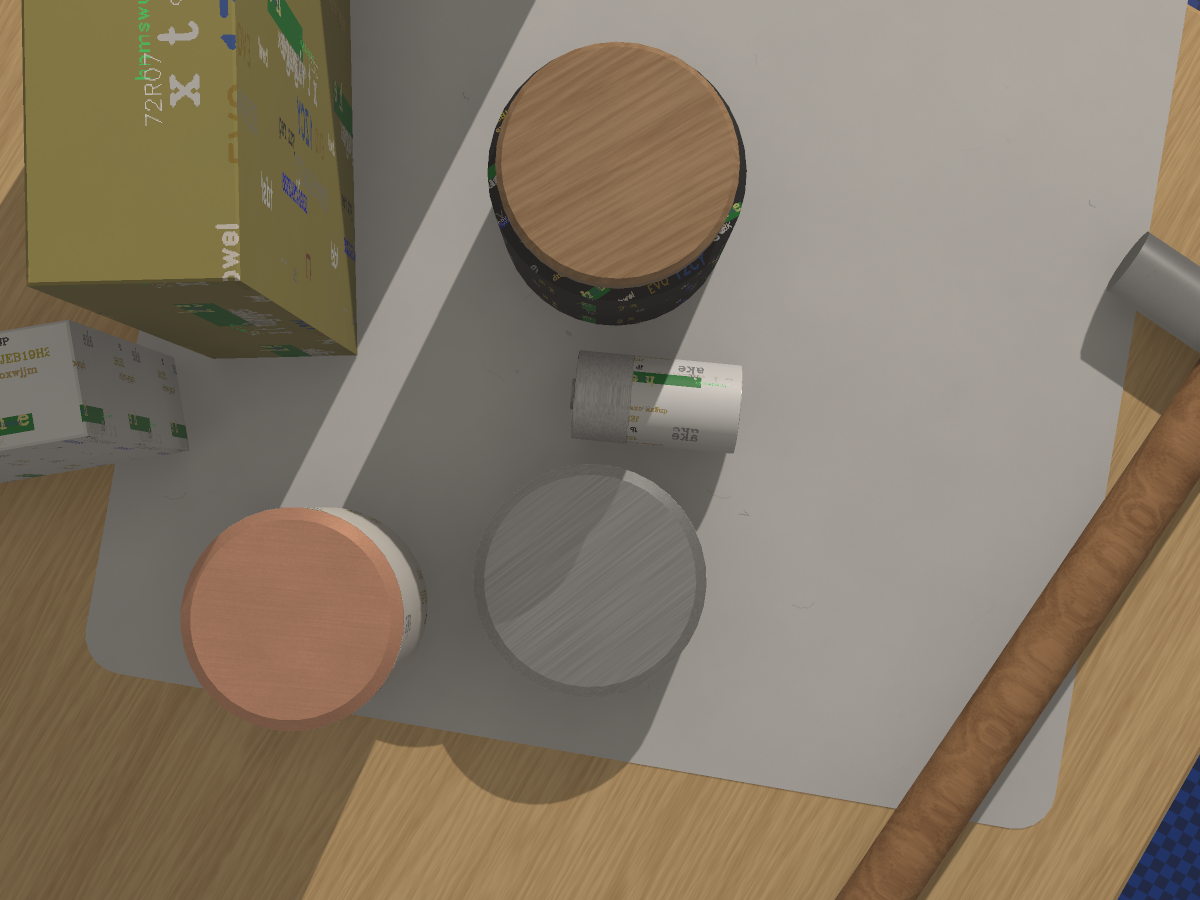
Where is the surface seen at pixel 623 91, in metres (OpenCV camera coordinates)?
(0.008, -0.116, 0.719)

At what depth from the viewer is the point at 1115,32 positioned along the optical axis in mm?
844

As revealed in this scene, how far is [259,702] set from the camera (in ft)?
2.387

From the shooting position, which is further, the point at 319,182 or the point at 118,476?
the point at 118,476

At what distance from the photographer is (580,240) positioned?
717 mm

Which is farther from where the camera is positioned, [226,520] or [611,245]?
[226,520]

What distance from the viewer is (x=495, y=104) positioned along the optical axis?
2.767 ft

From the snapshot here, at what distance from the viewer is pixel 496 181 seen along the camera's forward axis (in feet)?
2.411

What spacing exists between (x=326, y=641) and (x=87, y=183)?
8.36 inches

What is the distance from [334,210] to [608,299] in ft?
0.359

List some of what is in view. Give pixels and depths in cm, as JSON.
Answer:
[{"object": "can", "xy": [302, 615], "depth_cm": 72.8}]

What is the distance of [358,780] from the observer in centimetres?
83.7

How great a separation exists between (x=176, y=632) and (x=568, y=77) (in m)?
0.270

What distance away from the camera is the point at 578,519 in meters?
0.804

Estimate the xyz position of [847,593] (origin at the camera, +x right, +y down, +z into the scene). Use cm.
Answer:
(9.4, 5.4, 83.8)

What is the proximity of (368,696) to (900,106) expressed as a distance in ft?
1.007

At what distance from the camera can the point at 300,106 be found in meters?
0.692

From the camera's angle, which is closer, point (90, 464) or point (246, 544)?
point (246, 544)
